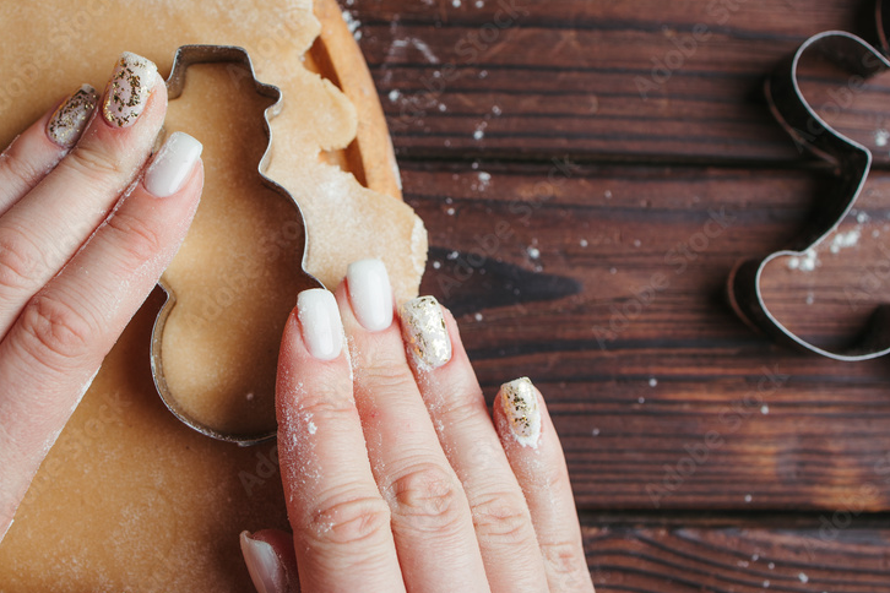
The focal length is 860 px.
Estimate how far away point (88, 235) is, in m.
0.18
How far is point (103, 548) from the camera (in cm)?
19.3
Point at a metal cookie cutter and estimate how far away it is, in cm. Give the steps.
Location: (171, 298)
Opposite edges: (204, 434), (233, 48)
Apparent size = sqrt((233 - 204)**2 + (434 - 48)**2) = 387 px
Physical size ~ 8.6 cm
Depth = focal length * physical size / apparent size = 860 * 8.6 / 387 = 19.1 cm
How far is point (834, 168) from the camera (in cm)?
24.9
